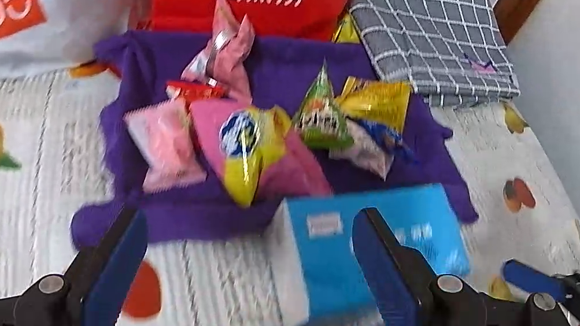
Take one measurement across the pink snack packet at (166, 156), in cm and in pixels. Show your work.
Real span ~ 7.2 cm
Endpoints: (152, 106), (176, 187)
Span in pixels = sqrt((176 - 152)**2 + (187 - 106)**2) = 84 px
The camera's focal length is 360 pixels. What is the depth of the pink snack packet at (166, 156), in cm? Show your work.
Depth = focal length * real span / span in pixels = 360 * 7.2 / 84 = 30.9 cm
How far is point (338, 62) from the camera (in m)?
0.423
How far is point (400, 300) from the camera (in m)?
0.074
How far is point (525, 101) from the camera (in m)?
0.598
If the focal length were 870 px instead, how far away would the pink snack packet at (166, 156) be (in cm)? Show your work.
Depth = focal length * real span / span in pixels = 870 * 7.2 / 84 = 74.6 cm
